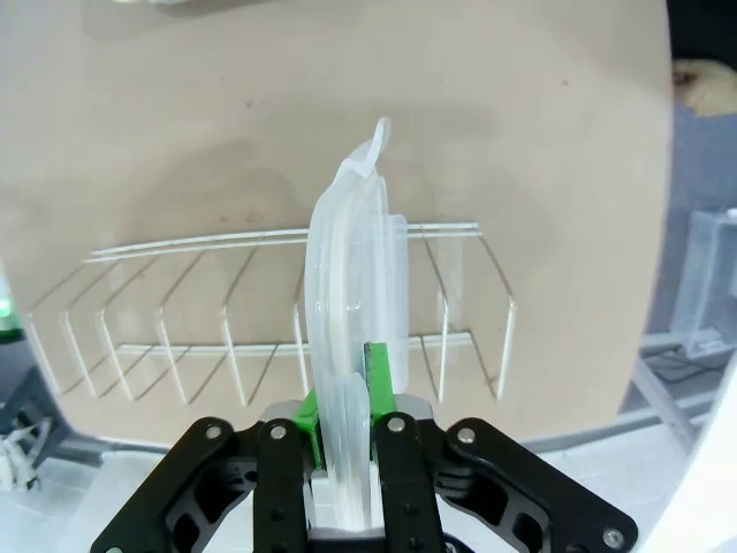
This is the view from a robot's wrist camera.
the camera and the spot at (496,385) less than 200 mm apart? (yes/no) No
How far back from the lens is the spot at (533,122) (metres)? It's 0.246 m away.
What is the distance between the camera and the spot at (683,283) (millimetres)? About 1212 mm from the camera.
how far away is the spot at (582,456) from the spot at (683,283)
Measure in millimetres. Somewhere around 885 mm.
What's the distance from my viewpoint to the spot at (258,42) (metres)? About 0.238 m.
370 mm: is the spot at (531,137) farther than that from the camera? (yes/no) No
